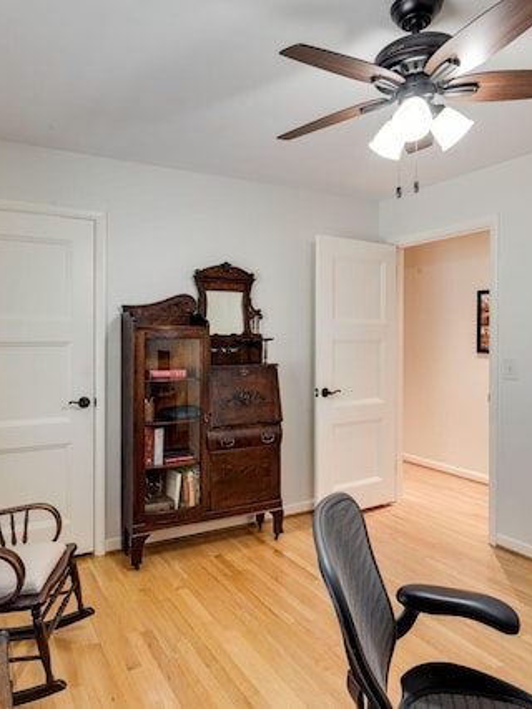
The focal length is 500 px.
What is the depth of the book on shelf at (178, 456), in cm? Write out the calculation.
Opposite edges: (163, 458), (196, 455)
Physical span: about 20.6 cm
Span in pixels = sqrt((196 - 163)^2 + (458 - 455)^2) = 33 px
Distance = focal length * physical span / span in pixels = 500 * 20.6 / 33 = 312.1 cm
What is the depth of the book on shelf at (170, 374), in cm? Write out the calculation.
Opposite edges: (148, 374), (187, 374)
Physical span: about 23.8 cm
Span in pixels = 187 - 148 = 39 px
Distance = focal length * physical span / span in pixels = 500 * 23.8 / 39 = 305.1 cm
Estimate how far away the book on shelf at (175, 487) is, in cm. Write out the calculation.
Opposite edges: (176, 470), (175, 509)
Physical span: about 23.8 cm
Span in pixels = sqrt((176 - 175)^2 + (509 - 470)^2) = 39 px
Distance = focal length * physical span / span in pixels = 500 * 23.8 / 39 = 305.1 cm
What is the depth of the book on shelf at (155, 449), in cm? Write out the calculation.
Opposite edges: (155, 427), (154, 467)
Physical span: about 23.9 cm
Span in pixels = sqrt((155 - 154)^2 + (467 - 427)^2) = 40 px
Distance = focal length * physical span / span in pixels = 500 * 23.9 / 40 = 298.8 cm
